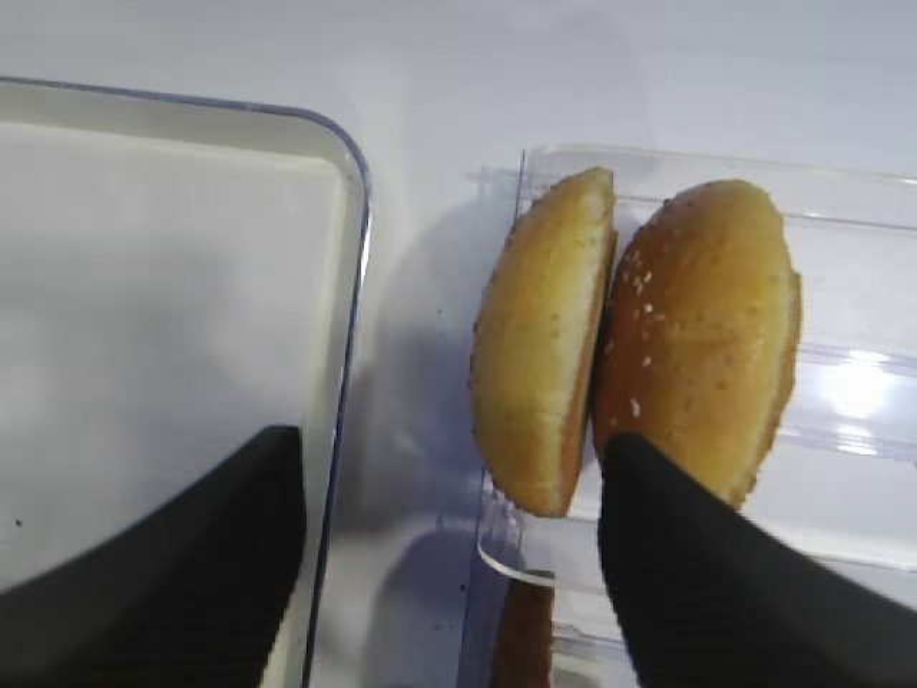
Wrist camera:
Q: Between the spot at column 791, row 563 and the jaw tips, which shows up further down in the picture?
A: the spot at column 791, row 563
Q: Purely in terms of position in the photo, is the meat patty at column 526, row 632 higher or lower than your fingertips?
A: lower
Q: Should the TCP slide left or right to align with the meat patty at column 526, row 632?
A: right
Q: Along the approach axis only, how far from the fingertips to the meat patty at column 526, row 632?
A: 35 millimetres
